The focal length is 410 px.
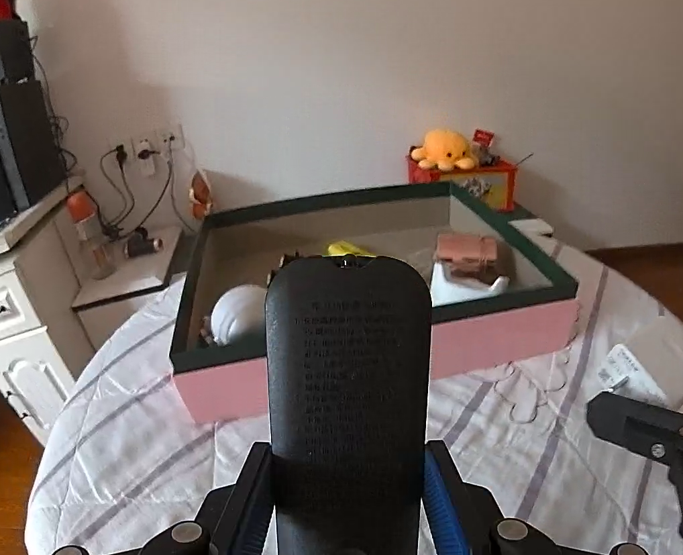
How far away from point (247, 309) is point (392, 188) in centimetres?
25.4

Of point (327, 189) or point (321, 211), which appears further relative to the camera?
point (327, 189)

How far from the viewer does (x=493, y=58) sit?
1.261m

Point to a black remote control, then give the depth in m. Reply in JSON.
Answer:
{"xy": [347, 415], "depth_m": 0.101}

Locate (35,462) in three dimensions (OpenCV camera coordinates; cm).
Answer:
(-103.0, 56.1, 99.1)

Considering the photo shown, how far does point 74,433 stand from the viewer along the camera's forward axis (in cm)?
24.0

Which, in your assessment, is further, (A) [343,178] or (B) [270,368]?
(A) [343,178]

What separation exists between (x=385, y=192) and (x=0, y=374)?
1.125m

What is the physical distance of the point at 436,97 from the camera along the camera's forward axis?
130.5 cm

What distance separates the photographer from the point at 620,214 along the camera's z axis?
1682mm

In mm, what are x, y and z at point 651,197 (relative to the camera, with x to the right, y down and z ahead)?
(1572, -486, 1664)

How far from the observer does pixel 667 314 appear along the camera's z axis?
30.3cm

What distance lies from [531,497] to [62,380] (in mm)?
1137

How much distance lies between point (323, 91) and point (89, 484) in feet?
4.137

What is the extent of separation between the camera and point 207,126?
1.206 m

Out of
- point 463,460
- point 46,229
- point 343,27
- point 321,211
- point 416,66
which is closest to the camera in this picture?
point 463,460

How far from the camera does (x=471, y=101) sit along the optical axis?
4.363 ft

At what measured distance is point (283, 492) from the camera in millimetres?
99
